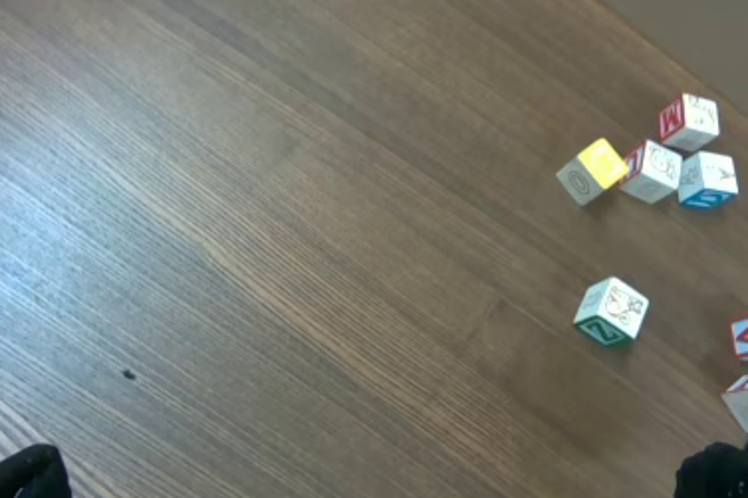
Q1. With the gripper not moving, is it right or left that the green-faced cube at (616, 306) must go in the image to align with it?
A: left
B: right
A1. A

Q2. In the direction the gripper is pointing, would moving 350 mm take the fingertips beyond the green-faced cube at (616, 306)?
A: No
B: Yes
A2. B

